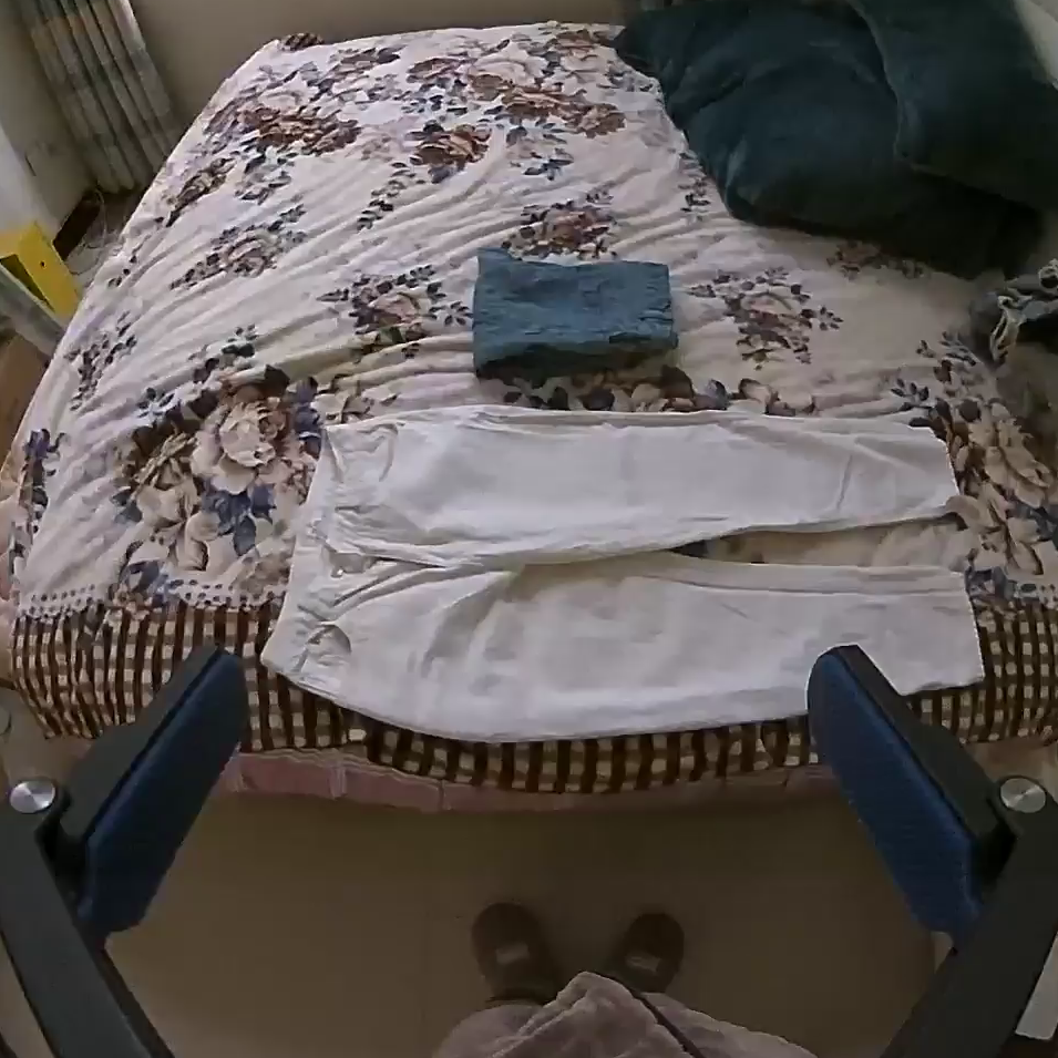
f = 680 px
<question>If the yellow box seen at (34, 264) were slid straight up to the top edge of the photo, would it still be in the left half?
A) no
B) yes</question>
<answer>B) yes</answer>
<question>Is the claim 'the yellow box seen at (34, 264) is not on the left side of the photo' correct?
A) no
B) yes</question>
<answer>A) no</answer>
